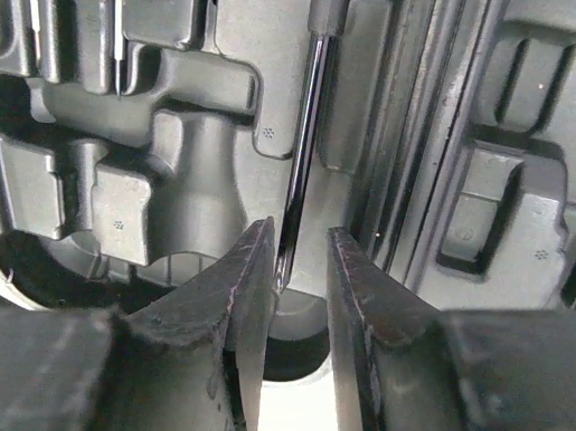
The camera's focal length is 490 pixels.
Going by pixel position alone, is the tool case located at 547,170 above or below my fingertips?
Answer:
Above
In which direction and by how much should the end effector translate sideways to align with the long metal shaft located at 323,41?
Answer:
Right: 0.007 m
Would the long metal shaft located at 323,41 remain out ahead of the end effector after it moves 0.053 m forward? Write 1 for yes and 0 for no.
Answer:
0
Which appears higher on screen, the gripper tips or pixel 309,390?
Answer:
The gripper tips
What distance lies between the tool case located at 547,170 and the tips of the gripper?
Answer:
0.075 m
